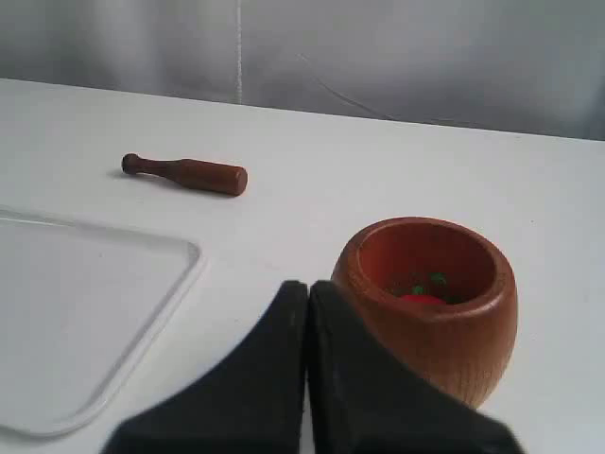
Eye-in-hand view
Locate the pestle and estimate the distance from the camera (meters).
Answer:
<185, 173>, 0.513 m
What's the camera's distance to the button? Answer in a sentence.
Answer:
This image doesn't seem to have a button in it.
